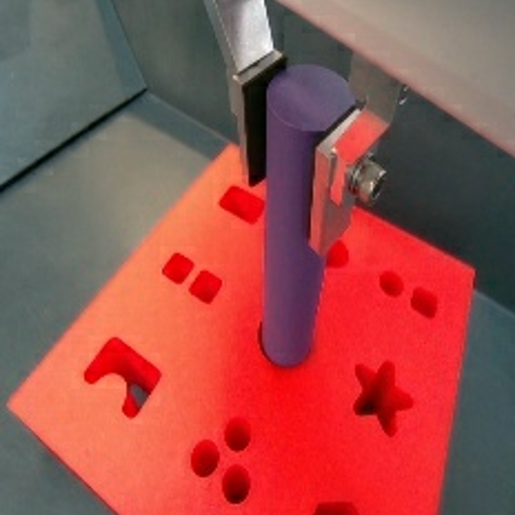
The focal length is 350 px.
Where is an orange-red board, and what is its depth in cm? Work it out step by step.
Location: (227, 447)
Opposite edges: (97, 298), (442, 470)
Span in pixels = √((442 - 97)² + (470 - 298)²) = 385 px
Real span ≈ 23.0 cm
Depth = focal length · real span / span in pixels = 350 · 23.0 / 385 = 20.9 cm
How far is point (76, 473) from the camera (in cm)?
18.2
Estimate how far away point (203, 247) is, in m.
0.263
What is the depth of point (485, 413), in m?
0.264
